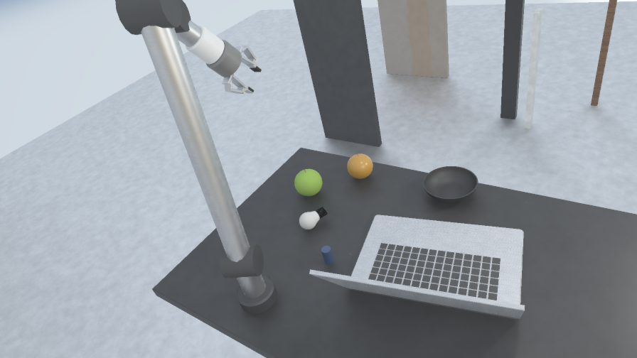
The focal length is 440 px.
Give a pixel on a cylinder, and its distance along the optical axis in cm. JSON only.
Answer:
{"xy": [327, 254], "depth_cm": 101.9}

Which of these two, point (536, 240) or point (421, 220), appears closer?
point (536, 240)

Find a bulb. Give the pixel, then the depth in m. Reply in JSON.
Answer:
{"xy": [311, 218], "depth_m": 1.125}

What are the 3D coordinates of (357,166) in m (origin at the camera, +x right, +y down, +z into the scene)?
(0.111, -0.035, 1.232)

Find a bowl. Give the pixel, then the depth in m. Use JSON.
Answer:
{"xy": [450, 184], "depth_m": 1.169}

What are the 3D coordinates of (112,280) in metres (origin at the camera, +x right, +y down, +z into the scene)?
(-1.205, 0.597, 2.558)

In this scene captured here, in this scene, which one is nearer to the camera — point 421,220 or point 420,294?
point 420,294

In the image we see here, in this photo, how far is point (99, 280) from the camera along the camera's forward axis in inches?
101.64

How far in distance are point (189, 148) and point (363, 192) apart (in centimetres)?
58.2

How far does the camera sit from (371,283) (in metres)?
0.73

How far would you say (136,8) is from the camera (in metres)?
0.65

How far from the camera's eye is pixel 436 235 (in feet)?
3.36

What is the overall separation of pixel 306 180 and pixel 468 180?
1.420 ft

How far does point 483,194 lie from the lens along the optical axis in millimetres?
1116

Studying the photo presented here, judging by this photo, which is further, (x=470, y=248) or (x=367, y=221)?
(x=367, y=221)

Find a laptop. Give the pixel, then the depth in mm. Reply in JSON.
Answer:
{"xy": [440, 265], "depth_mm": 951}

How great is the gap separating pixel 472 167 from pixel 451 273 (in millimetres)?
1909

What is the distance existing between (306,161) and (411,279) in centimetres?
59.5

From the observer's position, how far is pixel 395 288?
714mm

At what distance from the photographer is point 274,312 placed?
3.146ft

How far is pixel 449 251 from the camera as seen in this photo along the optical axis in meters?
0.98
